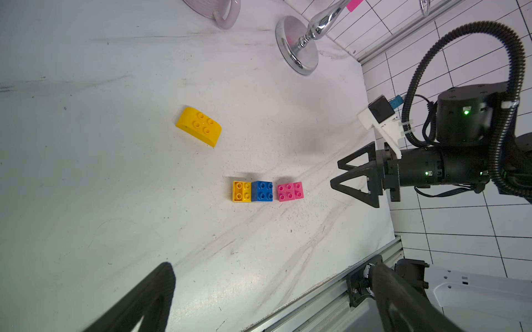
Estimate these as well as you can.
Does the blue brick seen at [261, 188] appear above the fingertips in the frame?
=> Yes.
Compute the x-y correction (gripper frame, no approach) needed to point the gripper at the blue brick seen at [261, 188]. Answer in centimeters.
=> Go 2.2 centimeters to the left and 8.2 centimeters down.
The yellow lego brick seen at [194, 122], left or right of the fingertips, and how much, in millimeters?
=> Roughly 119 millimeters to the left.
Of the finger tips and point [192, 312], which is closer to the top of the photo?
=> The finger tips are closer to the top edge than point [192, 312].
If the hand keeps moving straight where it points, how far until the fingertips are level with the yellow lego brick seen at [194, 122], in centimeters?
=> About 21.4 centimeters, forward only.
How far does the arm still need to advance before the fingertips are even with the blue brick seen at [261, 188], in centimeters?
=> Looks like 19.9 centimeters.
